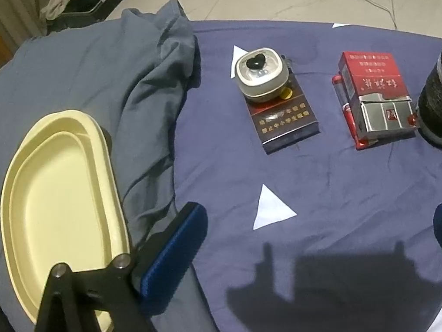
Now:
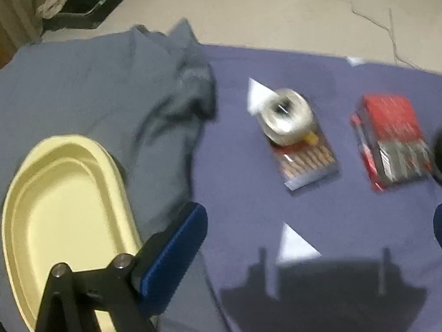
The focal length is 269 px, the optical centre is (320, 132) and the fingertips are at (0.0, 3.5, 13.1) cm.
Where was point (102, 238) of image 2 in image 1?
[88, 206]
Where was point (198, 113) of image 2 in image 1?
[181, 79]
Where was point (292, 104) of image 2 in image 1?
[266, 59]
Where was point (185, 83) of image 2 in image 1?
[167, 49]
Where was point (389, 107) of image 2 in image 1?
[369, 62]
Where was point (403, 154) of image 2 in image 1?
[385, 108]
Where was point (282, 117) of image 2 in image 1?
[256, 72]
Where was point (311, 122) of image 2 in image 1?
[287, 78]
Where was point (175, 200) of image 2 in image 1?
[156, 163]
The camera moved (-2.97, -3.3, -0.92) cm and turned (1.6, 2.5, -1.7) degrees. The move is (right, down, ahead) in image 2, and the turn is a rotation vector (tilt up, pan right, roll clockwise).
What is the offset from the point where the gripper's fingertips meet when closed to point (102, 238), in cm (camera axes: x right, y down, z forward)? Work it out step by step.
In image 1: (88, 206)
Lens distortion: too large to triangulate
Depth ≈ 18.7 cm
Right of the camera ≈ -22.0 cm
Down from the camera ≈ 10.7 cm
Offset = (right, down, depth) - fingertips = (-22.0, 10.7, 18.7) - (0.0, 3.5, 13.1) = (-22.0, 7.2, 5.6) cm
If I closed now, would that point be between the fingertips? no
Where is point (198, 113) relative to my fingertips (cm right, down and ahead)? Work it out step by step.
In image 1: (181, 79)
Lens distortion: too large to triangulate
Depth ≈ 25.4 cm
Right of the camera ≈ -12.5 cm
Down from the camera ≈ -2.0 cm
Offset = (right, down, depth) - fingertips = (-12.5, -2.0, 25.4) - (0.0, 3.5, 13.1) = (-12.5, -5.5, 12.3) cm
If I closed now, would that point be between the fingertips? no
